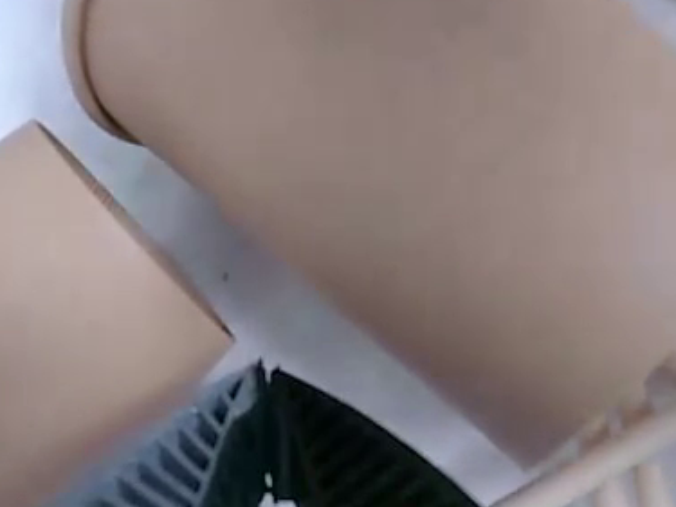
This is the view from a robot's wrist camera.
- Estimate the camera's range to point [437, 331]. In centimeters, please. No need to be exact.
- 10 centimeters
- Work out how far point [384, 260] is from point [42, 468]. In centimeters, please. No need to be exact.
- 6 centimeters
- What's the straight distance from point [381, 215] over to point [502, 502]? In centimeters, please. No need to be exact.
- 6 centimeters
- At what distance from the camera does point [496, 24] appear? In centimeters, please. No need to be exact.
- 9 centimeters
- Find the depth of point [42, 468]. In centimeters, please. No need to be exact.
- 11 centimeters
